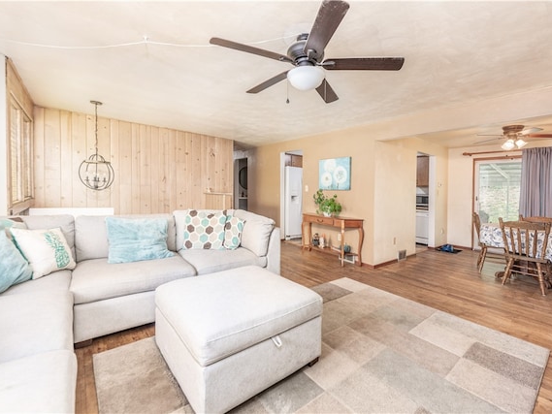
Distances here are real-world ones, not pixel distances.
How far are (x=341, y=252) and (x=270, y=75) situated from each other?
2.82m

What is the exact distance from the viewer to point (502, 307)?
2602 mm

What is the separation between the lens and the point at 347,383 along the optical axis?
1564 mm

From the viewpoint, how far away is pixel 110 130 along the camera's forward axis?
4.31 meters

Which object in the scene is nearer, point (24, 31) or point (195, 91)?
point (24, 31)

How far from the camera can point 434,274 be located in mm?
3678

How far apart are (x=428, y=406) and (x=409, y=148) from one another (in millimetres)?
4176

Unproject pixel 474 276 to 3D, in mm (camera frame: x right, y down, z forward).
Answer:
(2777, 974, 3579)

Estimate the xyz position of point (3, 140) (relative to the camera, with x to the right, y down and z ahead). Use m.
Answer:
(-2.30, -0.57, 2.30)

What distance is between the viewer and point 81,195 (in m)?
4.18

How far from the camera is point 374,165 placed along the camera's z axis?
13.1 ft

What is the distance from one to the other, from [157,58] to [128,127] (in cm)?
267

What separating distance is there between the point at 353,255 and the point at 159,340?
10.6 feet

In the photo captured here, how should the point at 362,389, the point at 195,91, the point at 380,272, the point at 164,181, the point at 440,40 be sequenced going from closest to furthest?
the point at 362,389
the point at 440,40
the point at 195,91
the point at 380,272
the point at 164,181

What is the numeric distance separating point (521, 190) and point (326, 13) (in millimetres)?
5465

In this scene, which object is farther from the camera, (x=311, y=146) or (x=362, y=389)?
(x=311, y=146)

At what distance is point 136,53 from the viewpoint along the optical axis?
2.17m

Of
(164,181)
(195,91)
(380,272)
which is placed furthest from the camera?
(164,181)

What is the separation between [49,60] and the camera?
93.3 inches

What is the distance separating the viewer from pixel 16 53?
7.45 feet

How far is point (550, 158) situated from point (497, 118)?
2.72 m

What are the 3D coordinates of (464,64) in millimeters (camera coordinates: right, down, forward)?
(1569, -1187, 2139)

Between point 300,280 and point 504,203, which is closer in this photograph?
point 300,280
